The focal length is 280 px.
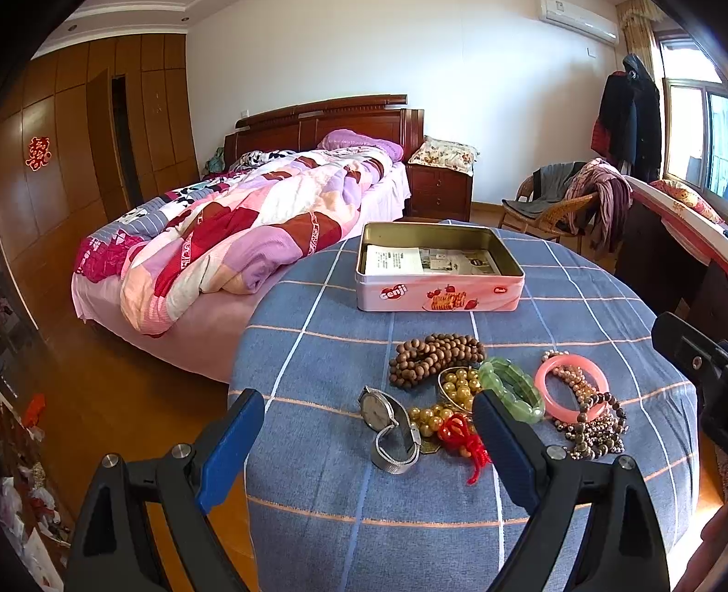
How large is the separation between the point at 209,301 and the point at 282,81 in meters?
2.70

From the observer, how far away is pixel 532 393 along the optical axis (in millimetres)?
195

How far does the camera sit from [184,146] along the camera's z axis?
2.61m

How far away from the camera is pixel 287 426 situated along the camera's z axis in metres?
0.20

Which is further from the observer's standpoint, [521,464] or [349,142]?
[349,142]

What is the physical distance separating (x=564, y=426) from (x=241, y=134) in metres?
3.23

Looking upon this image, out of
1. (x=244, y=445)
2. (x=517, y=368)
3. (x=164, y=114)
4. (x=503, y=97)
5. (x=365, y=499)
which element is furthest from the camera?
(x=164, y=114)

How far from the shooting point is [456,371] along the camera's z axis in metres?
0.23

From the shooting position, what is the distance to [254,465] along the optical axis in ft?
0.54

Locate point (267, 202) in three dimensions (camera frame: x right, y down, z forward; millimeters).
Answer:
(-329, -320, 893)

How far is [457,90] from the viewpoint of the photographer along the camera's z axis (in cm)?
188.2

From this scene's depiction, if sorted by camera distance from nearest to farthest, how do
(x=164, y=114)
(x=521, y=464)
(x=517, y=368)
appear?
(x=521, y=464), (x=517, y=368), (x=164, y=114)

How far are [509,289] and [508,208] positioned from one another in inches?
46.83

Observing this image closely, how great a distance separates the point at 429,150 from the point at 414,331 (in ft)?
7.08

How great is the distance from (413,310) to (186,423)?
3.225ft

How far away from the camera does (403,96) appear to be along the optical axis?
1.98m

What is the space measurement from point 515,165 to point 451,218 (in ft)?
2.79

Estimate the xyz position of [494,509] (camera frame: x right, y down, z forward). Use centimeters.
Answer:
(8.5, 13.6, 13.0)

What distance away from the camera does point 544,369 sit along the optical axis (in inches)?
8.59

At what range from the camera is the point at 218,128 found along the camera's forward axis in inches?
101.80

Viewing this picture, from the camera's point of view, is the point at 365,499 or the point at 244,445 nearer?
the point at 244,445

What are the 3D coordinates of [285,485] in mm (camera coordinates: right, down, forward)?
(-53, 126, 154)
